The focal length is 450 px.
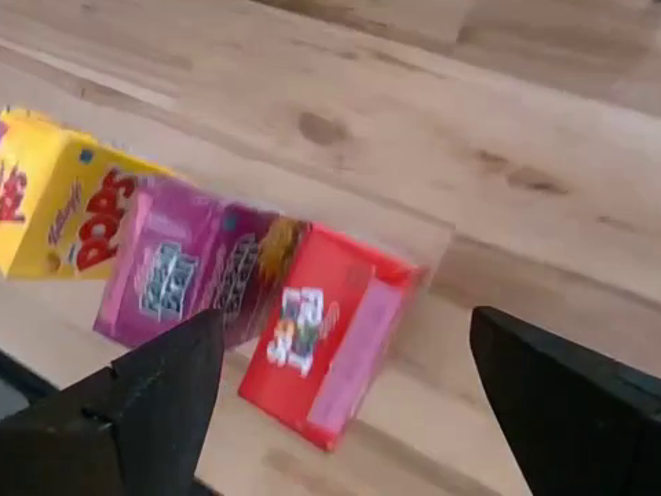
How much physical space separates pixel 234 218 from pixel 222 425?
0.183 metres

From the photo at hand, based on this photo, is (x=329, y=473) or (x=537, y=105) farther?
(x=329, y=473)

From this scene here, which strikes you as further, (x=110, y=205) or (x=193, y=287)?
(x=110, y=205)

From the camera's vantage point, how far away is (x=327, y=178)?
0.933 feet

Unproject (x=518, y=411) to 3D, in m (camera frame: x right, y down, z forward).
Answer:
(0.036, 0.031, 0.087)

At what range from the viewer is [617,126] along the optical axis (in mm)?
246

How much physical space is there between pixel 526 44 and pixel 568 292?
0.141 m

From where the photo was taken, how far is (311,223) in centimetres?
27.6

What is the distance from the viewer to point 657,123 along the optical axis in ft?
0.793

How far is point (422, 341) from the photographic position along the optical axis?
26.9 centimetres

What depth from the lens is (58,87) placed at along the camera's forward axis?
13.31 inches

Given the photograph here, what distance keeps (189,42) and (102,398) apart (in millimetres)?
307

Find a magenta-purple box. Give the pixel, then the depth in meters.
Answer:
[185, 269], 0.168 meters

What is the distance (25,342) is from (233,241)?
26.8 cm

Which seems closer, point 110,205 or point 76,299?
point 110,205

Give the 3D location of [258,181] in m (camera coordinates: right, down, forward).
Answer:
(-0.048, -0.044, 0.296)

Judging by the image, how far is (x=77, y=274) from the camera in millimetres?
232

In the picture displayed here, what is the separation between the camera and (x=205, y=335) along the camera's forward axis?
0.295 feet
